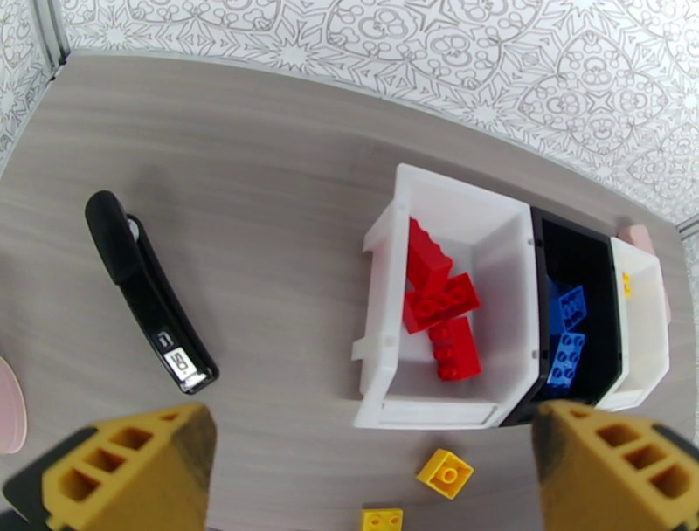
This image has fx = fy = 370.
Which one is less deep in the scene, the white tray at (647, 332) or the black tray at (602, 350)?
the black tray
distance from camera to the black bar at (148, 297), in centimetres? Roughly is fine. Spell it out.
twenty centimetres
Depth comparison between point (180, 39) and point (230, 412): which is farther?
point (180, 39)
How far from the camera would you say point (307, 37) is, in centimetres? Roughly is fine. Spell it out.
thirty-three centimetres
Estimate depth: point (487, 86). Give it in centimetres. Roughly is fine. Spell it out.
thirty-eight centimetres
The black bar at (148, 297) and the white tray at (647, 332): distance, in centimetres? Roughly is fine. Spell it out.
fifty centimetres
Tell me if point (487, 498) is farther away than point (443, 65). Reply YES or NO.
NO
